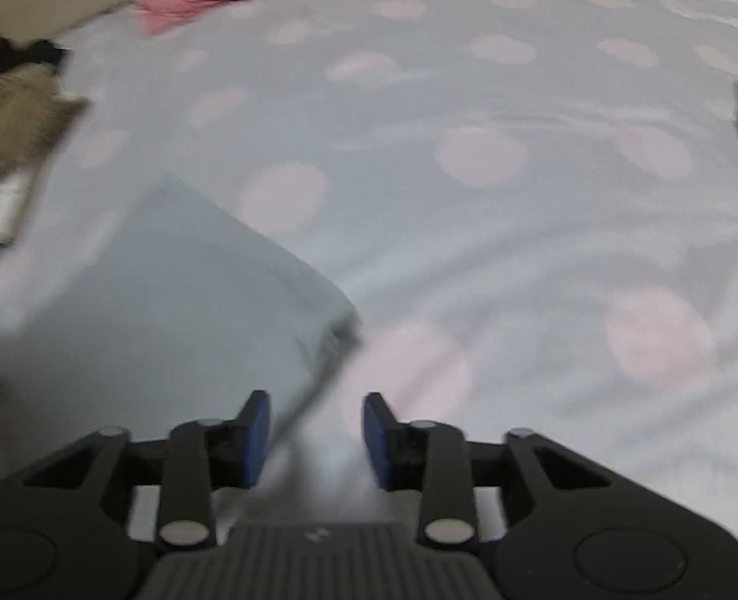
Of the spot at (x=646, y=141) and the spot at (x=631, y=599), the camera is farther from the spot at (x=646, y=141).
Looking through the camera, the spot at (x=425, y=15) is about 49.2 centimetres away.
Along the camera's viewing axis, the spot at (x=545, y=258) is 27.0 centimetres out.
